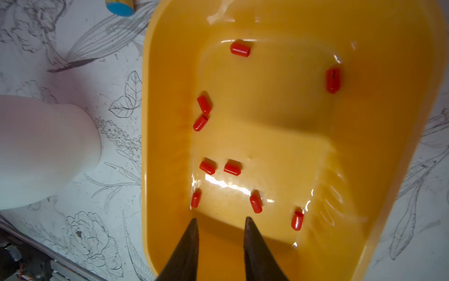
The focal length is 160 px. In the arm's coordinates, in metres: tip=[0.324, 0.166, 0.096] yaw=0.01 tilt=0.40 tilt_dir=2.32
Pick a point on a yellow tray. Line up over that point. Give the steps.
Yellow tray: at (323, 149)
Spot straight below the gripper: (242, 173)
Offset right in the image ≈ 0.075 m
Offset up in the image ≈ 0.030 m
Image right, in the arm's axes = (cos(yaw), sin(yaw)) = (cos(0.01), sin(0.01)) = (1.000, 0.010)
Image up, in the arm's axes = (-sin(yaw), cos(yaw)) = (-0.010, 1.000)
Move = offset right × image right + offset up × image up = 0.075 × (1.000, 0.010) + 0.030 × (-0.010, 1.000) = (0.075, 0.031) m
Goal = tip + move = (0.324, 0.166) + (0.075, 0.031) = (0.399, 0.197) m
Length of the move = √(0.075² + 0.031²) = 0.081 m
Lined up to begin with (within 0.02 m)? 0.081 ≥ 0.02, so no
